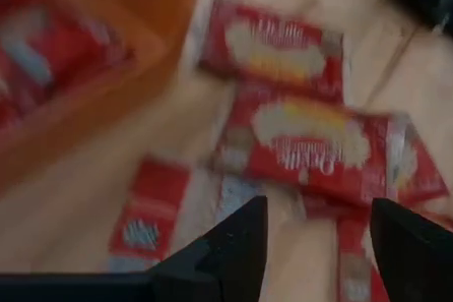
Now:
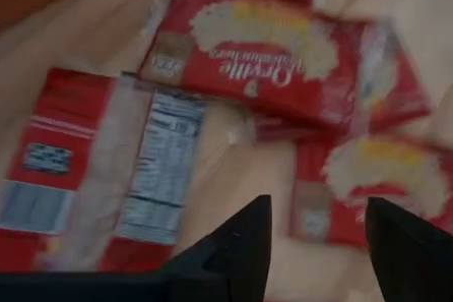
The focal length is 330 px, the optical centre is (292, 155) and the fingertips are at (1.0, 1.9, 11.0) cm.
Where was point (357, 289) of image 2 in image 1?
out of view
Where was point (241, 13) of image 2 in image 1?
[290, 112]
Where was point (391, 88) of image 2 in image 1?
[413, 172]
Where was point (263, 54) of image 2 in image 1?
[310, 146]
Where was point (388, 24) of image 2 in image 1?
[406, 118]
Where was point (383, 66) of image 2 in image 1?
[405, 153]
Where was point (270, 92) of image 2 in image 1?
[318, 178]
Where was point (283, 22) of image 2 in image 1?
[324, 119]
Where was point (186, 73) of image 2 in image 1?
[250, 163]
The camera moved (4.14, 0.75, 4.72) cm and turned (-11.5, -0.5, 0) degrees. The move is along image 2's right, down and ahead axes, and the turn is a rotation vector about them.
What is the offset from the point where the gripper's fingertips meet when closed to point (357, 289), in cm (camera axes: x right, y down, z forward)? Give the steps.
In image 1: out of view, so can't triangulate
Estimated depth ≈ 25.6 cm
Right of the camera = (x − centre x) × depth ÷ focal length = (357 − 292) × 25.6 ÷ 330 = 5.0 cm
Down from the camera = (y − centre y) × depth ÷ focal length = (289 − 155) × 25.6 ÷ 330 = 10.4 cm
Offset = (right, down, depth) − fingertips = (5.0, 10.4, 25.6) − (1.0, 1.9, 11.0) = (4.0, 8.5, 14.6) cm
Is that point where the fingertips would close? no
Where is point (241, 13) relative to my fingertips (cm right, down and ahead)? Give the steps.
In image 1: (290, 112)
Lens distortion: small
Without the rotation = (290, 112) rotated by (11.5, 0.5, 0) degrees = (293, 42)
Parallax in x = 293 − 241 = 52 px
Pixels from centre = 293 − 292 = 1 px
Depth = (focal length × move right − pixels from centre × move ahead) ÷ parallax = (330 × 4.14 − 1 × 4.72) ÷ 52 = (1366.2 − 4.72) ÷ 52 = 1361.48 ÷ 52 = 26.2 cm
Right of the camera ≈ -4.2 cm
Down from the camera ≈ -11.4 cm
Offset = (right, down, depth) − fingertips = (-4.2, -11.4, 26.2) − (1.0, 1.9, 11.0) = (-5.2, -13.3, 15.2) cm
Is that point where the fingertips would close? no
